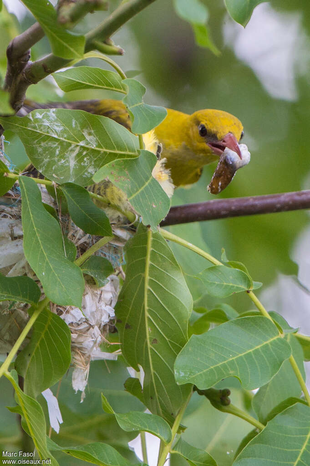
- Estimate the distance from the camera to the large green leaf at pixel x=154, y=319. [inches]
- Approximately 19.2 inches.
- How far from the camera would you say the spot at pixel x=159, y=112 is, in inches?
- It's 16.7 inches away.
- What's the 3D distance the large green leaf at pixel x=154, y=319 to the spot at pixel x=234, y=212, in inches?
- It comes to 5.7 inches.
